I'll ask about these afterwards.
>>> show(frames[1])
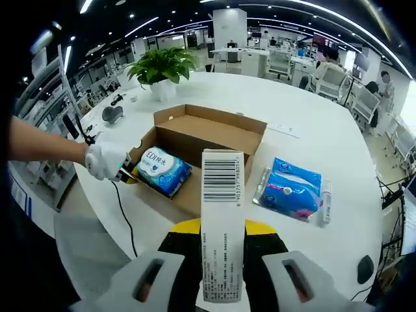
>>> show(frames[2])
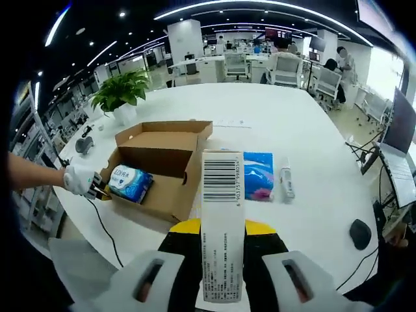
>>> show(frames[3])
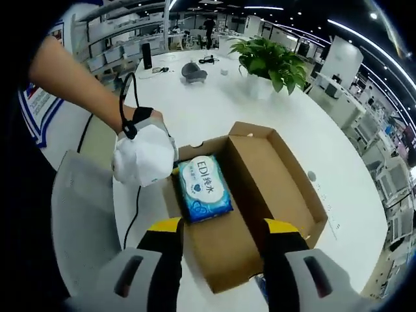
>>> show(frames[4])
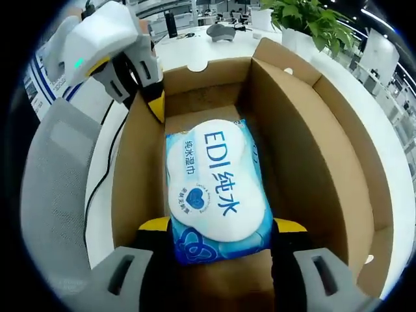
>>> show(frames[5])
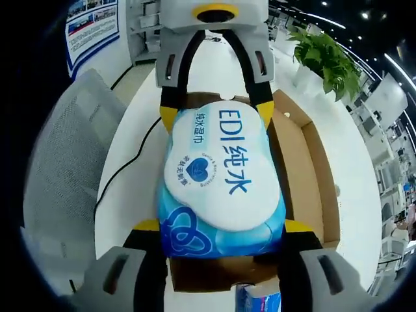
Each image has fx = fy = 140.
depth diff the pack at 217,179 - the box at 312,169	-17.0 cm
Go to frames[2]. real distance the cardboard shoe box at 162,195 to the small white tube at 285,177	31.6 cm
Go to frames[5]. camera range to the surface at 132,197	21.0 cm
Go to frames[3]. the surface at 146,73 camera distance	72.6 cm
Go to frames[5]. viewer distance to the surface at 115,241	16.5 cm
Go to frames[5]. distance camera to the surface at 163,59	9.7 cm
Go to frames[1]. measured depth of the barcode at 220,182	8.5 cm
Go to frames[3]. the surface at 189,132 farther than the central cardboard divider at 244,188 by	14.6 cm
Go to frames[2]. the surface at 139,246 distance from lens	23.9 cm
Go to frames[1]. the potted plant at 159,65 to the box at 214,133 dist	51.1 cm
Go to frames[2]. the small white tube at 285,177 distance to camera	30.0 cm
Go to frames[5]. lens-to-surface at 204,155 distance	9.2 cm
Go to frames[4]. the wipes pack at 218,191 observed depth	9.9 cm
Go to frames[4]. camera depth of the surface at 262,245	8.7 cm
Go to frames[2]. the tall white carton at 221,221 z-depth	8.1 cm
